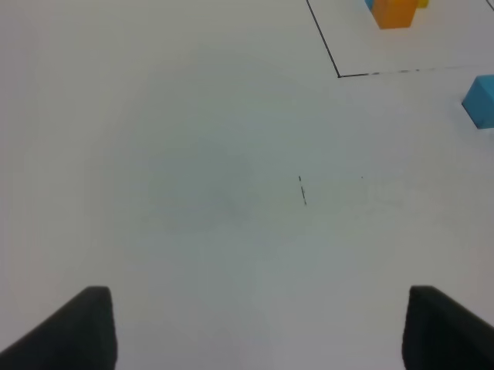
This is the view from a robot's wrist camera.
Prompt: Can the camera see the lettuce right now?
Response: no

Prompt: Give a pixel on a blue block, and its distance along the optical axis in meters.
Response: 482,101, 0.480 m

